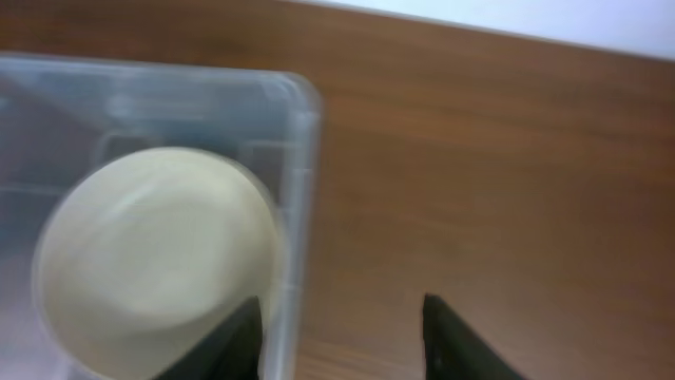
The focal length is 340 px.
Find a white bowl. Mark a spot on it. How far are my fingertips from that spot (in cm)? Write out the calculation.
Where the fingertips would meet: at (333, 314), depth ≈ 9.5 cm
White bowl: at (160, 244), depth ≈ 35.6 cm
Ahead = object depth - fingertip depth = 35.6 - 9.5 = 26.1 cm
Right of the fingertips ≈ -18.1 cm
Down from the fingertips ≈ 2.3 cm
Total distance = √(ahead² + right² + down²) = √(26.1² + (-18.1)² + 2.3²) = 31.8 cm
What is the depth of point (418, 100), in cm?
39.6
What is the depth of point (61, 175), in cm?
39.7
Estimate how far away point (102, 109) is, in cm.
32.9
